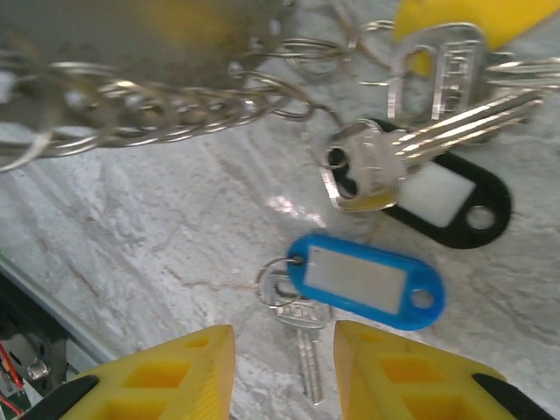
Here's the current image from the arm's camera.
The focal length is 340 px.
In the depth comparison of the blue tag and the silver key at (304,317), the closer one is the blue tag.
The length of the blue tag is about 1.9 inches.
